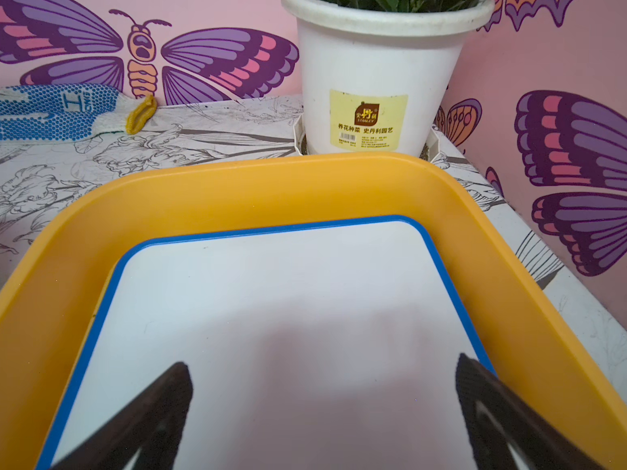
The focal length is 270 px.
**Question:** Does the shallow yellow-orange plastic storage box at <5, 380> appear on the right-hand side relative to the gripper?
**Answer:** No

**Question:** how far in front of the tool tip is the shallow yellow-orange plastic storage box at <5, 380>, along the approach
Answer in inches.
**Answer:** 0.4 inches

